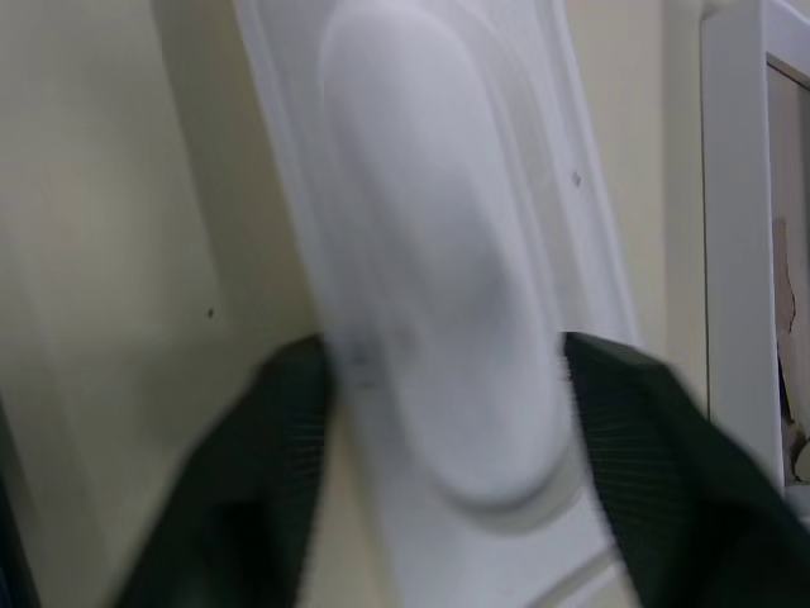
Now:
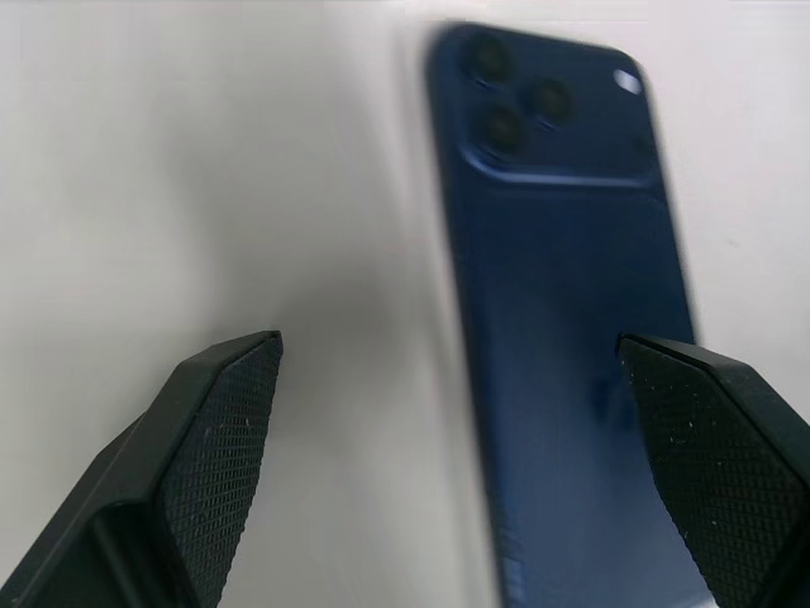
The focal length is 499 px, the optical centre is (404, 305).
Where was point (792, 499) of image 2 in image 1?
on the gripper
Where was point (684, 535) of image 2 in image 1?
on the gripper
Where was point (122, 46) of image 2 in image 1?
out of view
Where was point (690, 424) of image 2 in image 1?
on the gripper
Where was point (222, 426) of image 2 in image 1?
on the gripper
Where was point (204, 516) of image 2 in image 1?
on the gripper
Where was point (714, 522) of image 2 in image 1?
on the gripper
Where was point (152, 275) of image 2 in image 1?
out of view
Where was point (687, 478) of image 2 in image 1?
on the gripper
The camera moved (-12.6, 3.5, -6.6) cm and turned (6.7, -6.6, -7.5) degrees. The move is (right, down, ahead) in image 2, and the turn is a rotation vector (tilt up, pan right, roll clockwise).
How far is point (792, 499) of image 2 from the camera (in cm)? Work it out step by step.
Match in image 1: it moves with the camera, so can't triangulate
Estimated depth ~ 5.7 cm
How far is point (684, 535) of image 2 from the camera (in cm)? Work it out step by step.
Match in image 1: it moves with the camera, so can't triangulate
Estimated depth ~ 7.6 cm
